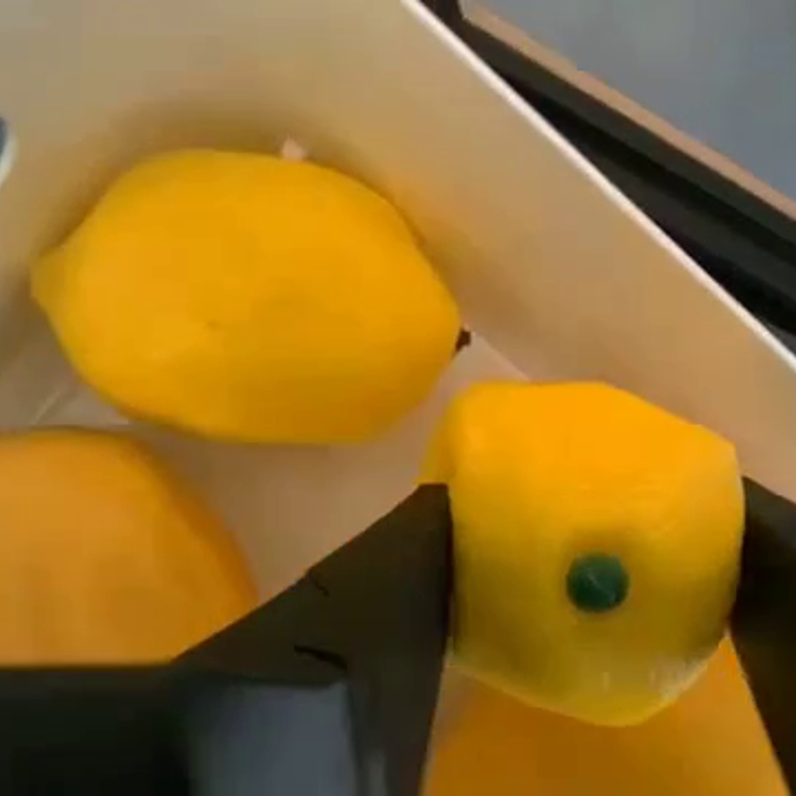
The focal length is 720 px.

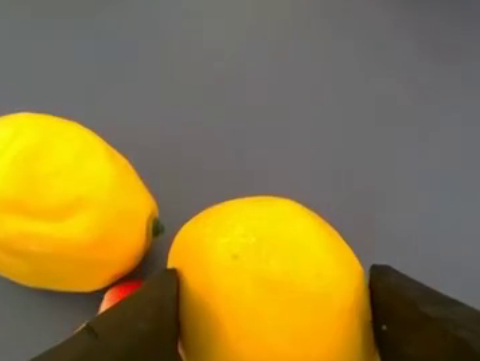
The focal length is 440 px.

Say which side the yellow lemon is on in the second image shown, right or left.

Left.

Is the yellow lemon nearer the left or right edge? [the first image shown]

Right.

